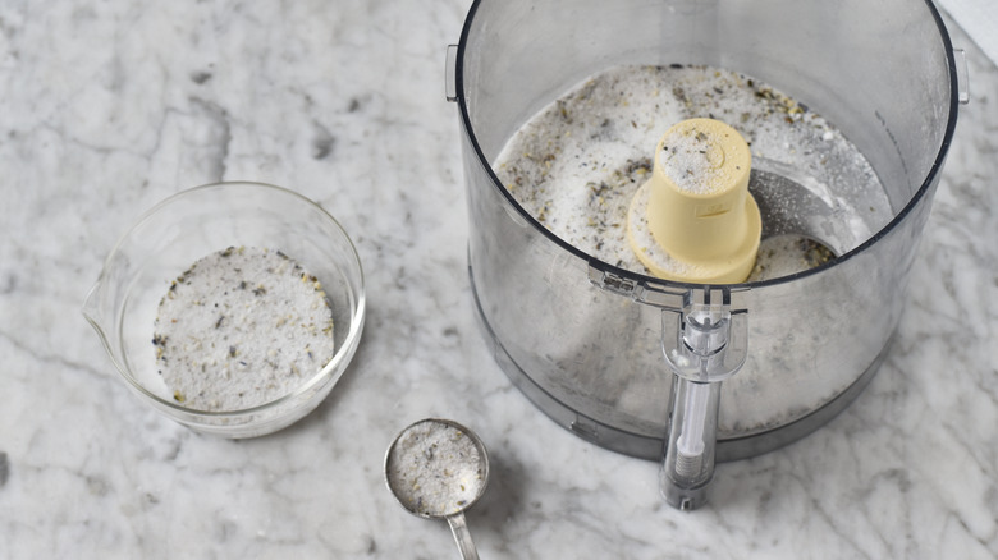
**Question:** From where this photo was taken, how far away is the plastic latch on food processor at (697,389)? [centimeters] No need to be exact. Answer in JSON.
**Answer:** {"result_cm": 76}

**Question:** Find the real distance, not the image one, between the bowl rim at (257,408) and the plastic latch on food processor at (697,389). [centimeters] No need to be exact. Answer in JSON.
**Answer:** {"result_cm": 19}

**Question:** How far does the camera sit from the spot at (4,375)? [centimeters] No need to be exact. Answer in JSON.
**Answer:** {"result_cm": 89}

**Question:** What distance is the spot at (74,110) from the camera at? [centimeters] No need to be exact. Answer in JSON.
**Answer:** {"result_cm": 95}

